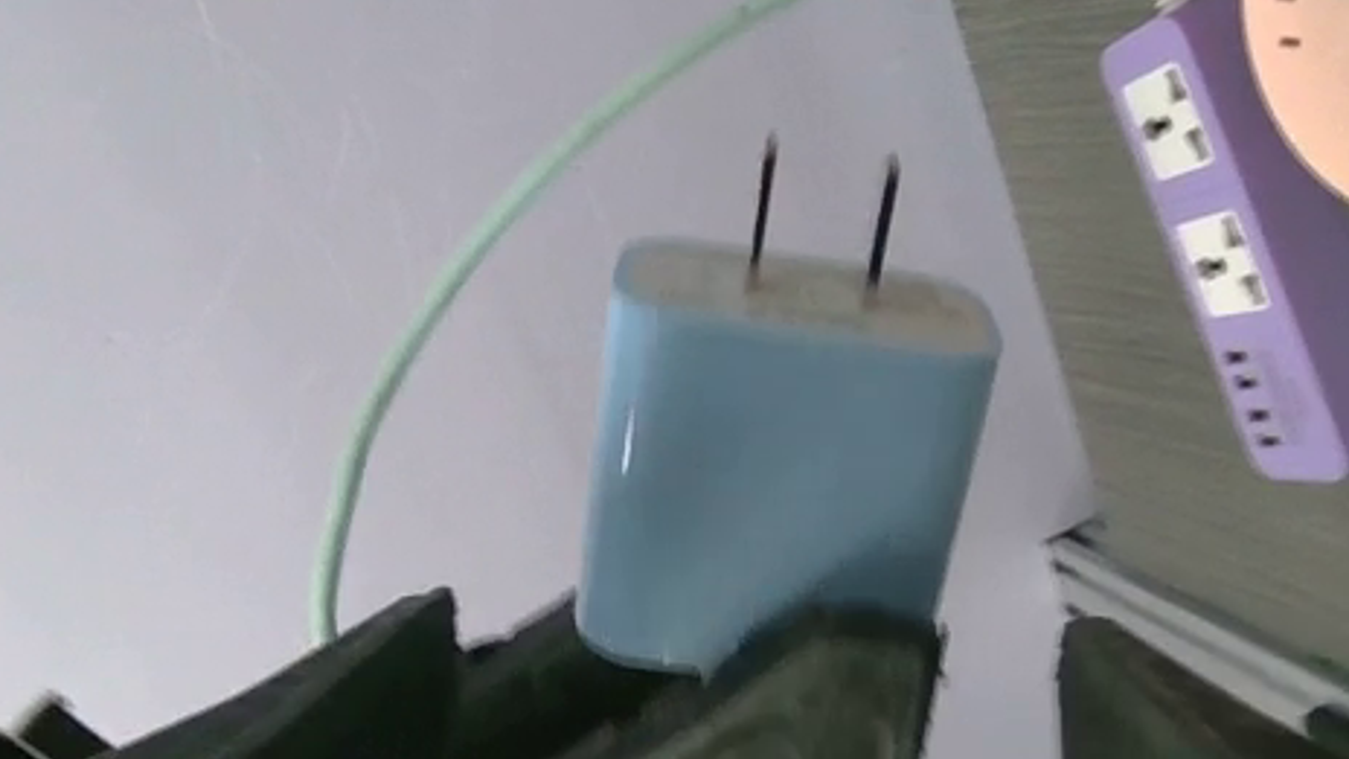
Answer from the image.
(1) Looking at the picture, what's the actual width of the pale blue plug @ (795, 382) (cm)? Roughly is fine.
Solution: About 4 cm across.
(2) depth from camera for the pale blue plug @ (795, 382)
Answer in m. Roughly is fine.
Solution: Maybe 0.13 m.
